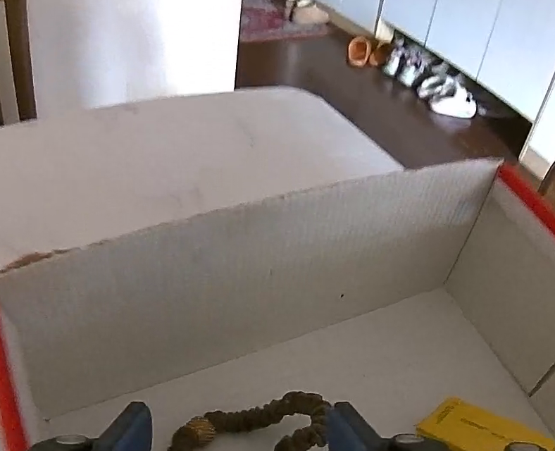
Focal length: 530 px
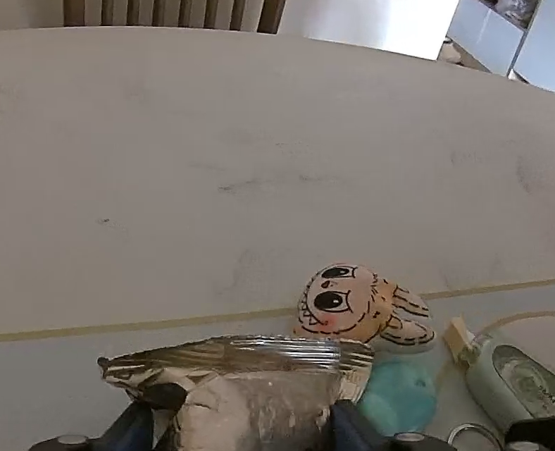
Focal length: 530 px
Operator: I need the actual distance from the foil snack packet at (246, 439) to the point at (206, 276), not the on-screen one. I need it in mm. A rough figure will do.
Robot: 109
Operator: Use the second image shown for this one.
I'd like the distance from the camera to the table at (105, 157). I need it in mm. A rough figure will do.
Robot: 279
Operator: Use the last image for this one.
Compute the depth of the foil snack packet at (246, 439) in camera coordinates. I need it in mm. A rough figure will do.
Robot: 132
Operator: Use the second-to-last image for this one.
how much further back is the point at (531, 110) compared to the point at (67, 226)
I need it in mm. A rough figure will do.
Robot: 1505
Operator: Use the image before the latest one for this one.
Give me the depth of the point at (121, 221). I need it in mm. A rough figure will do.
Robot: 366
